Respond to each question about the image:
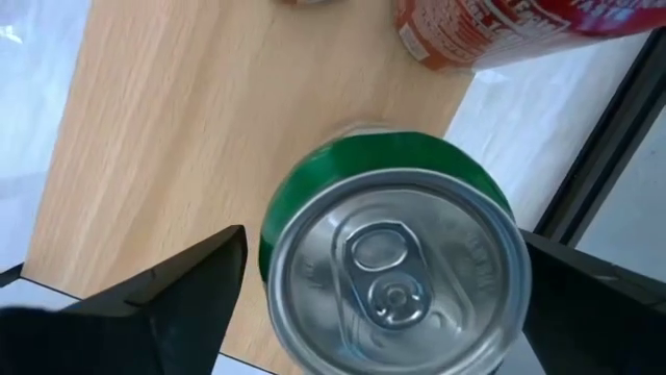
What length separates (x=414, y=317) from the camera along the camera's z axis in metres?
0.079

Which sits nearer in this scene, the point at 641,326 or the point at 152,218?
the point at 641,326

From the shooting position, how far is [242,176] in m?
0.200

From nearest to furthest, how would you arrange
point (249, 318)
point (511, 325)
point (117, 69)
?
1. point (511, 325)
2. point (117, 69)
3. point (249, 318)

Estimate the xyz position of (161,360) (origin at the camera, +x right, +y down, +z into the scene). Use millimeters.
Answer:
(-34, 35, 67)

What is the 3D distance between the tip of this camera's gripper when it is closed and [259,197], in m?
0.108

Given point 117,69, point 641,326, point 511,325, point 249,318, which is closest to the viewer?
point 641,326

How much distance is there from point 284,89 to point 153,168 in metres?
0.090

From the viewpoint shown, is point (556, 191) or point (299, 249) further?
point (556, 191)

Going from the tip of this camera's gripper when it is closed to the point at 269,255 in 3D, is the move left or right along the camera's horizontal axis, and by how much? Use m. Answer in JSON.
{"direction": "left", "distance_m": 0.026}

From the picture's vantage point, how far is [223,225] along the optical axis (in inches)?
8.10

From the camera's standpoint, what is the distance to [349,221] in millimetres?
77

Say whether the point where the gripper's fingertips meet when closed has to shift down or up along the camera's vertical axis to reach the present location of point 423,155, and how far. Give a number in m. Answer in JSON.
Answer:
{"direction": "up", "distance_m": 0.026}

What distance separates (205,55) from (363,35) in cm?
8.7

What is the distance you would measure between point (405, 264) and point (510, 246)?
24mm

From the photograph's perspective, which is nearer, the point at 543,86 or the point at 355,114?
the point at 355,114

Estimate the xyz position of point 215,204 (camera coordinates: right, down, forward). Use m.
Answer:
(-0.070, 0.010, 0.203)

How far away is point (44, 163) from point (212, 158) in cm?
14.6

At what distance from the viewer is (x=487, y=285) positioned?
0.078 metres

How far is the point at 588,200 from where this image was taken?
233mm

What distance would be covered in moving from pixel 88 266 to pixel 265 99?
153 millimetres

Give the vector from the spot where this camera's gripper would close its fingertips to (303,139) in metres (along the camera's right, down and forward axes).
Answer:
(-0.027, -0.047, 0.085)

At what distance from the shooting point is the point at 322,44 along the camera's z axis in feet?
0.601

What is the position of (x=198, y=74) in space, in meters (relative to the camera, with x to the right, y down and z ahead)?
(-0.074, -0.063, 0.187)

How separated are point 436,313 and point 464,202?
0.088ft

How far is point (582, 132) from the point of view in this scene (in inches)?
9.04

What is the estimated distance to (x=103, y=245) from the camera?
207 millimetres
